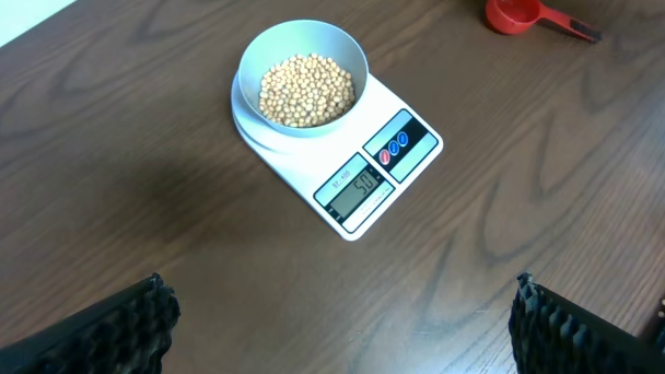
Relative to the jaws and in their own frame, the bowl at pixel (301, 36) is 1.8 inches left, 1.7 inches up and 12.2 inches forward.
The camera is separated from the white scale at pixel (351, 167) by 14.4 inches.
The lateral move that lines the hand up with the white scale is 0.2 inches right.
